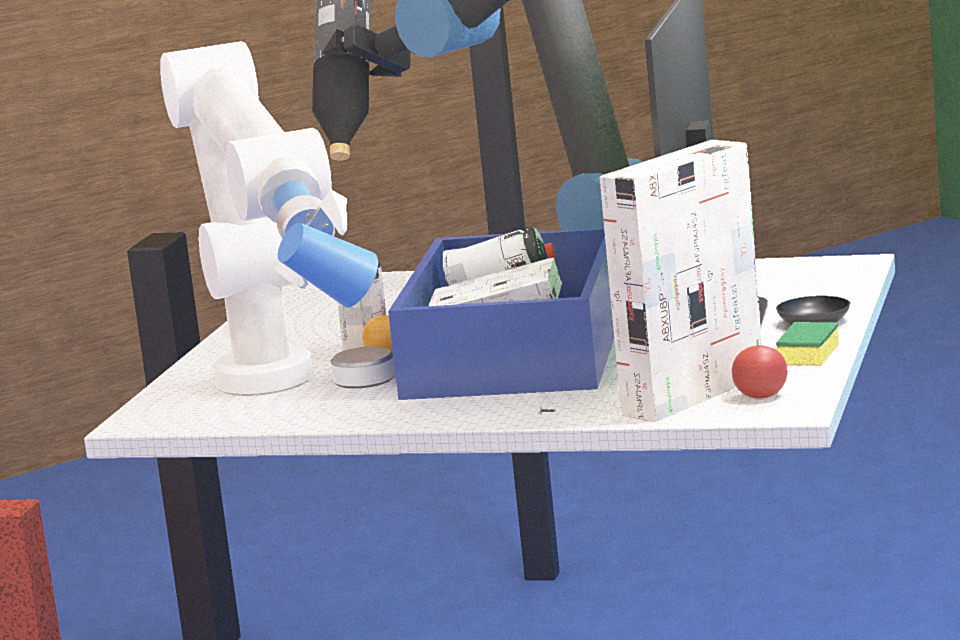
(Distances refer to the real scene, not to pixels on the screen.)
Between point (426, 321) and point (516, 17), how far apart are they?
3.38m

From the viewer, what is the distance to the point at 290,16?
6133 mm

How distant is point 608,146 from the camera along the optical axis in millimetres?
3607

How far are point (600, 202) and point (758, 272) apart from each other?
0.890 ft

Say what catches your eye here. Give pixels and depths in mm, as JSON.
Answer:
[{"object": "jar", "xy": [495, 256], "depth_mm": 3359}, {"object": "bowl", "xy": [813, 309], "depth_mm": 3423}]

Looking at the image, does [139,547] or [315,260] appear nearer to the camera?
[315,260]

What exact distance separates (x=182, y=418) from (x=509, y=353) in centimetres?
43.8

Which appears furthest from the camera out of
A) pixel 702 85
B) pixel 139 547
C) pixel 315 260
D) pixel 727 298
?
pixel 139 547

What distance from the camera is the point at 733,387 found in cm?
314.4

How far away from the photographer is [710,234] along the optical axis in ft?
10.10

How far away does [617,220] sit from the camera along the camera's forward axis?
3.00 m

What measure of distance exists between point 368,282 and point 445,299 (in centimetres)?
34.9

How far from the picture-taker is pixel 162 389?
3405 millimetres

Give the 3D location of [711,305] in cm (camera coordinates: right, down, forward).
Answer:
(28.6, -1.8, 309.5)

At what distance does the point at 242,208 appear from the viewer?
10.301 ft

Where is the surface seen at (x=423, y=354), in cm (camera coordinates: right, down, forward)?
(-7.3, 4.4, 322.3)

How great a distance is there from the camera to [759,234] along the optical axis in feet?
23.19

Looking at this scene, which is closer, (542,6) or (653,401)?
(653,401)
